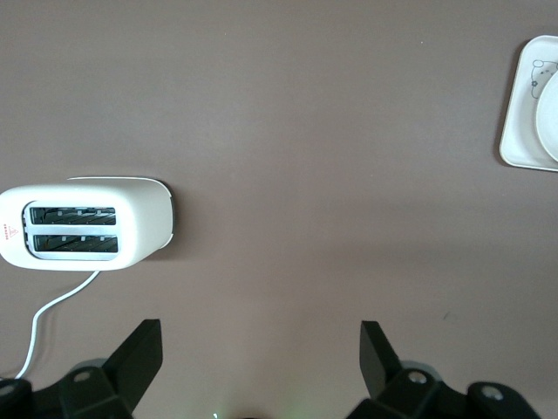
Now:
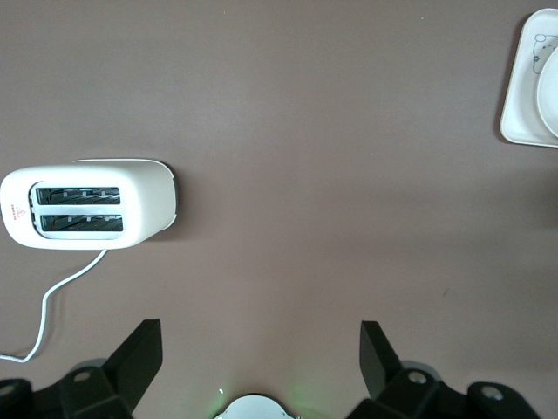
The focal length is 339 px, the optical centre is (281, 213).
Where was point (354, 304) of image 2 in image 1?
[353, 327]
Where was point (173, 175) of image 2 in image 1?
[170, 194]
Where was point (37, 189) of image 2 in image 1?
[31, 209]
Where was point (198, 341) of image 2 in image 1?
[192, 364]
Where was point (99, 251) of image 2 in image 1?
[92, 272]
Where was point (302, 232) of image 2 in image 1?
[301, 253]
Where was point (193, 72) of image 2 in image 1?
[192, 92]
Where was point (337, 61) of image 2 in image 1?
[338, 83]
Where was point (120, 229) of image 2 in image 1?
[115, 249]
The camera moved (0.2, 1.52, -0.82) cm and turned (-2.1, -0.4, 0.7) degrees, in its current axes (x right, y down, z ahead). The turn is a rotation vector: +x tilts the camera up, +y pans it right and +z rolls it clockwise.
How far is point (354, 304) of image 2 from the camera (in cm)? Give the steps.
Match in image 1: (353, 327)
Lens distortion: small
Corrected for the turn = (353, 327) rotated by (2.1, 0.4, -0.7) degrees = (356, 313)
Shift in y = 313 - 304 = 9 px, too small to triangulate
Depth ≈ 68.9 cm
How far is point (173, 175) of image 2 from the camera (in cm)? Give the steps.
Match in image 1: (170, 194)
Lens distortion: small
Corrected for the turn = (170, 194) rotated by (2.1, 0.4, -0.7) degrees = (172, 183)
Shift in y = 183 - 175 = 8 px, too small to triangulate
Depth ≈ 64.4 cm
